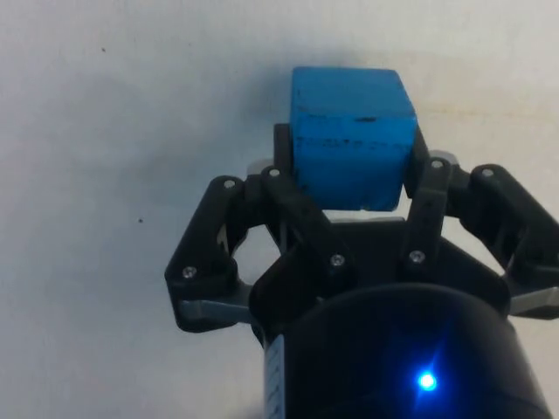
which of the surface at x=7, y=132 and the surface at x=144, y=299 does the camera see from farther away
Answer: The farther one is the surface at x=144, y=299.
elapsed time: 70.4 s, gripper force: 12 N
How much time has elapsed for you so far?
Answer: 70.4 s
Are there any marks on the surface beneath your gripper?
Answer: Yes, the pale surface has a few small dark specks on it.
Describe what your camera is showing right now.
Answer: A black two-fingered gripper with a glowing blue light is holding a blue cube above a pale, speckled surface.
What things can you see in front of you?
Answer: A blue cube, a black gripper and a pale surface.
Tell which is farther away: the surface at x=332, y=28 or the blue cube at pixel x=351, y=136.
Answer: The surface at x=332, y=28 is the more distant one.
